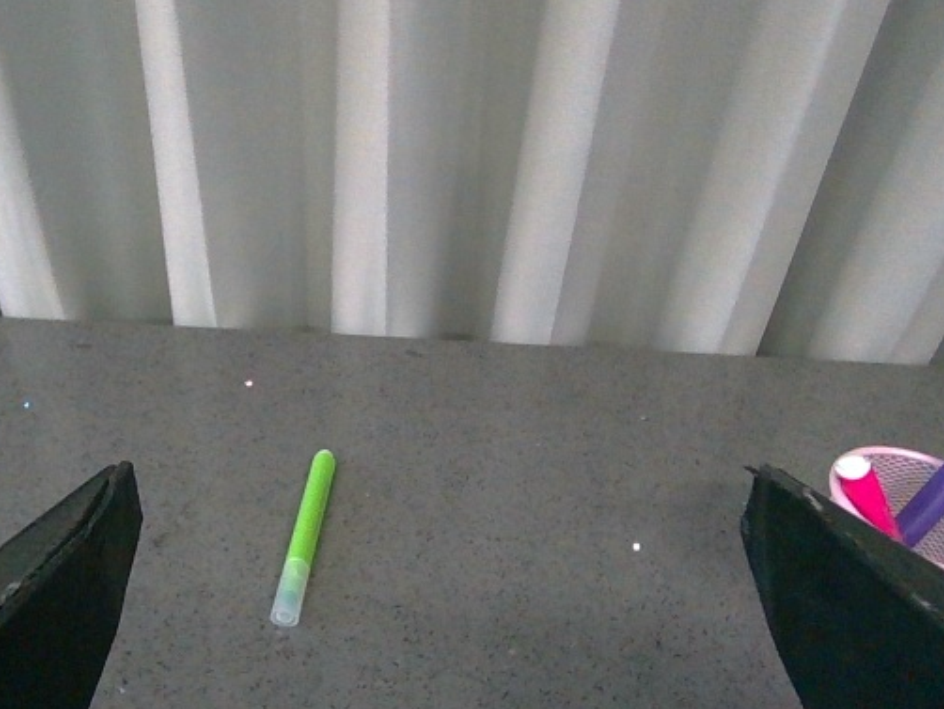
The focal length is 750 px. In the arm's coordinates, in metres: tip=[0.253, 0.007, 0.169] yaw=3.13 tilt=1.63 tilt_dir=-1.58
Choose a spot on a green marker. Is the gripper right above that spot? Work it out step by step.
Green marker: at (288, 598)
Where the gripper would land: below the image
Gap right in the image: about -0.045 m
Gap up in the image: about 0.232 m
Image right, in the arm's axes = (cos(yaw), sin(yaw)) = (cos(3.13), sin(3.13)) = (-1.000, 0.012)
Image up, in the arm's axes = (-sin(yaw), cos(yaw)) = (-0.012, -1.000)
Move = gap right * image right + gap up * image up = -0.045 * (-1.000, 0.012) + 0.232 * (-0.012, -1.000) = (0.042, -0.233) m
Goal = tip + move = (0.253, 0.007) + (0.042, -0.233) = (0.295, -0.226) m
Distance to move = sqrt(0.042^2 + (-0.233)^2) = 0.237 m
Lined up (within 0.02 m)? 0.237 >= 0.02, so no
